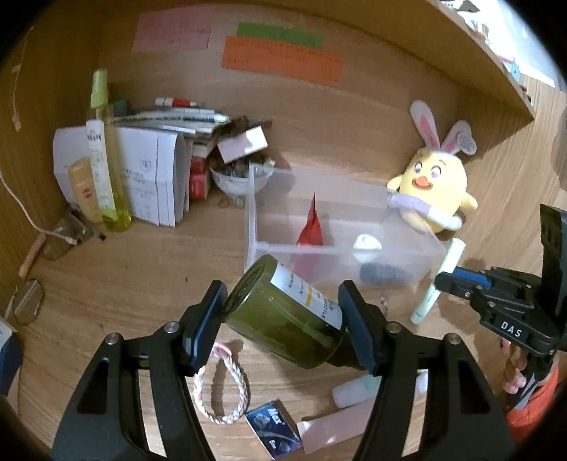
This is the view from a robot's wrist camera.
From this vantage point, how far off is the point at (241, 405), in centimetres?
Estimated at 13.2cm.
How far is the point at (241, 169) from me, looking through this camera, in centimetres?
I'd say 31.6cm.
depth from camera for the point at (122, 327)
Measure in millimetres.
Estimated at 154mm.
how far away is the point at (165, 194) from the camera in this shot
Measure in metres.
Close to 0.243m.
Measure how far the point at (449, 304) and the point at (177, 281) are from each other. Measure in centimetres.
The distance is about 39.0cm.
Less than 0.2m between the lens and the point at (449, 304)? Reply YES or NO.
NO.
